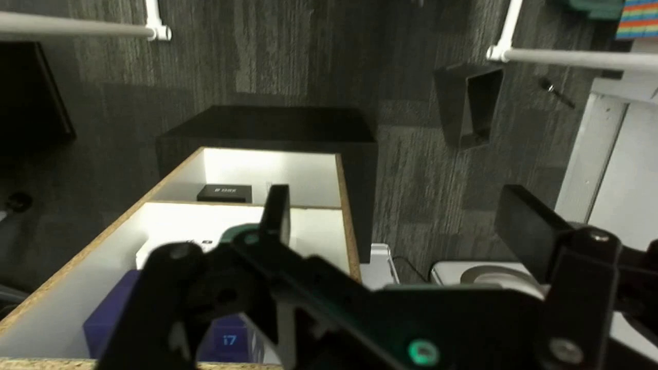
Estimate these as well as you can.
[request] How far does the camera sit from the point at 261,20?
A. 0.75 meters
B. 1.24 meters
C. 0.28 meters
D. 0.46 meters
[reply] B
[request] Camera-to-point at 481,23 range?
A. 2.33 meters
B. 1.25 meters
[reply] B
[request] Where along the depth axis is the point at 192,77, counting from the camera?
A. 0.82 meters
B. 2.06 meters
C. 1.30 meters
D. 0.52 meters
[reply] C
[request] How far into the scene is the point at 273,93, counting from the camera?
A. 1.32 meters
B. 0.62 meters
[reply] A
[request] Estimate the distance that separates the point at 258,23 and the point at 481,23.
A. 1.32 meters
B. 0.74 meters
[reply] B
